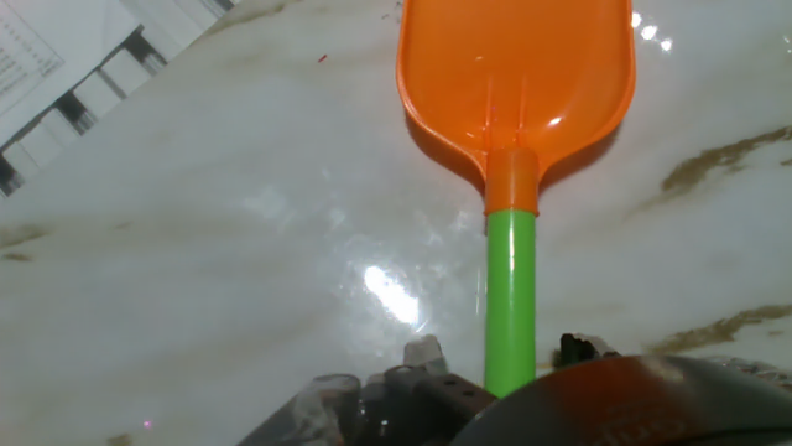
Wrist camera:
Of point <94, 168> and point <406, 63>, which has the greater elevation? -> Point <406, 63>.
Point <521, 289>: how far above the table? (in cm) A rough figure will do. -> Approximately 3 cm.
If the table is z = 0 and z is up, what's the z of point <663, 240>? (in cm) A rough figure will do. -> Approximately 0 cm.
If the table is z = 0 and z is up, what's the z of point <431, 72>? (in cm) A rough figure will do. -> Approximately 2 cm.
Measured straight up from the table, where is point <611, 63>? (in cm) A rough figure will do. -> Approximately 2 cm.
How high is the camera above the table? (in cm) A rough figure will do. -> Approximately 25 cm.
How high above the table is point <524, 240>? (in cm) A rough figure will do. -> Approximately 3 cm.
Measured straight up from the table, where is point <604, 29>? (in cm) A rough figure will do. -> Approximately 2 cm.
